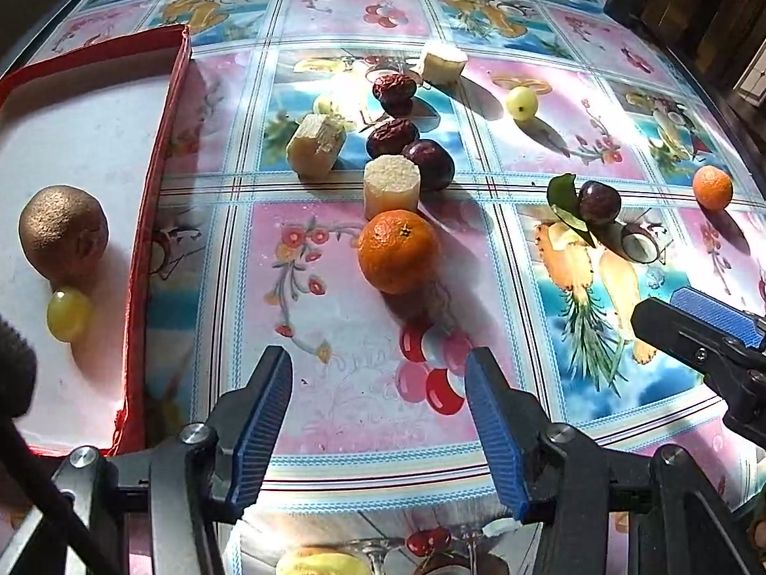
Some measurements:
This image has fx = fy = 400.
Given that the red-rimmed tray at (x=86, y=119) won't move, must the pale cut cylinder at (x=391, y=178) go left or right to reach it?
Left.
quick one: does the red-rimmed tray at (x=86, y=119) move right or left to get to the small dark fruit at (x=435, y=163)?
Right.
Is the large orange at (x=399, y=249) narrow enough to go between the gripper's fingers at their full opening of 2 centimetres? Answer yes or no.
No.
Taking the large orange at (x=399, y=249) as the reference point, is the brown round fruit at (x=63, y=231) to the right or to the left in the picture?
Left.
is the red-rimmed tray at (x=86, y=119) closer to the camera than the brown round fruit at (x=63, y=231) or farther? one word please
Farther.
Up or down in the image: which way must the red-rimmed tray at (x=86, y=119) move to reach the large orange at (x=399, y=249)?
Down.
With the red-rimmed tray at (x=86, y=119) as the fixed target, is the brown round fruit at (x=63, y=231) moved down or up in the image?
Up.
